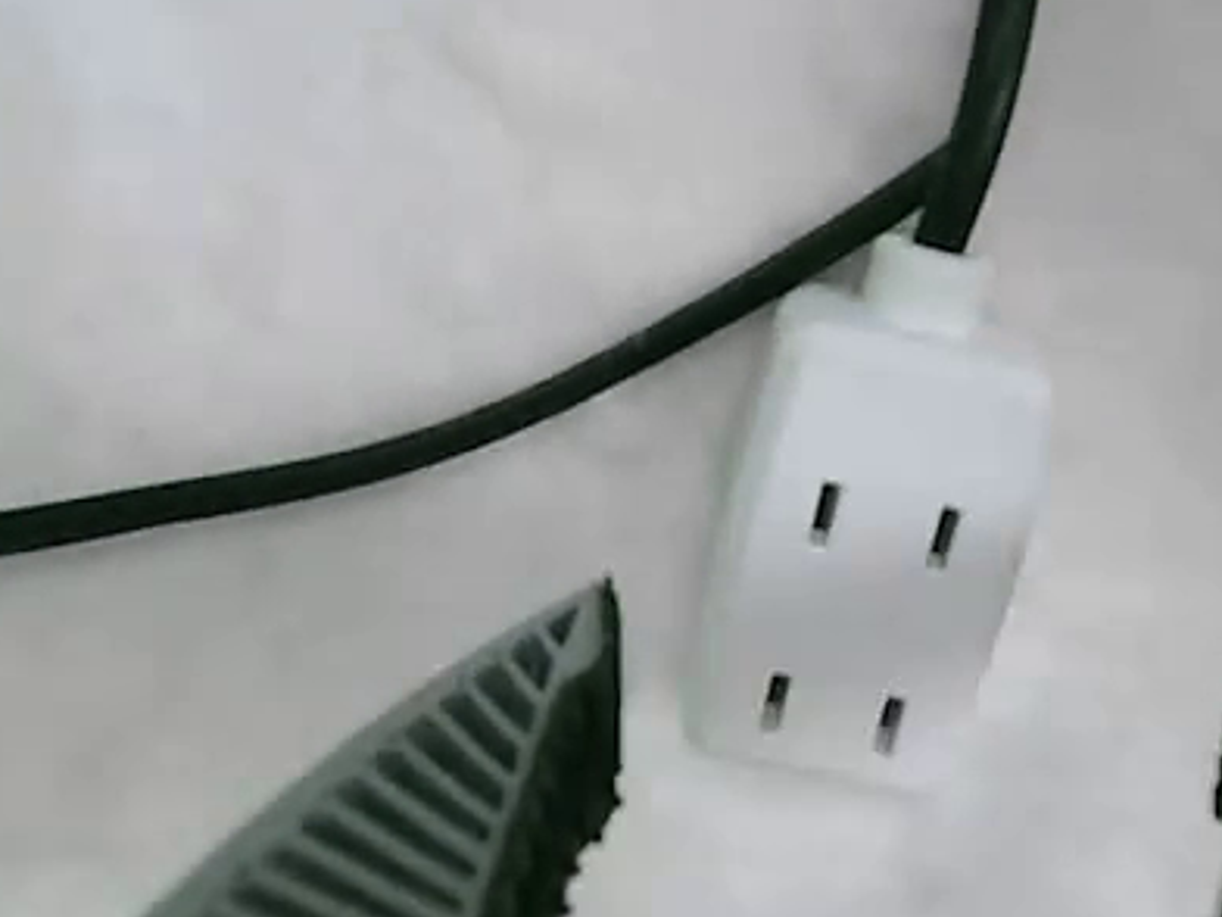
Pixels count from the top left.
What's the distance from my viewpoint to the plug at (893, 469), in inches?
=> 5.7
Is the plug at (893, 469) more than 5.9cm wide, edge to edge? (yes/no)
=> No.
